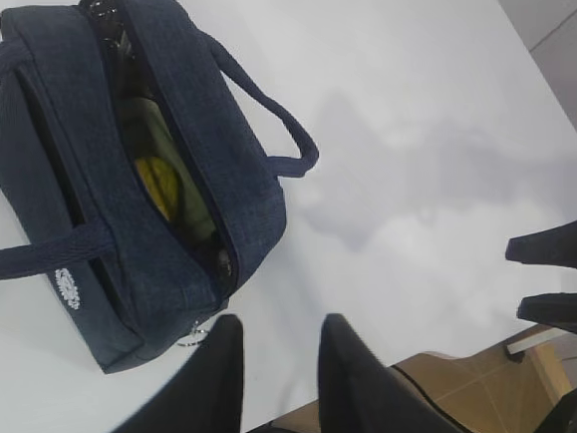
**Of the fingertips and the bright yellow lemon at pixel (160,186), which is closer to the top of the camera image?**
the bright yellow lemon at pixel (160,186)

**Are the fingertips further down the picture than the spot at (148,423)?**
no

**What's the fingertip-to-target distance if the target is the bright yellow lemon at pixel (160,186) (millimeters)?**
262

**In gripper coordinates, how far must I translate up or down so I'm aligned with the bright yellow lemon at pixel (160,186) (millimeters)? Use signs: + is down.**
30

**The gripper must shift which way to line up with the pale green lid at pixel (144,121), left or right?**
left

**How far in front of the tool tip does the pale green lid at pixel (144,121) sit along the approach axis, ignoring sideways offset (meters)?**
0.293

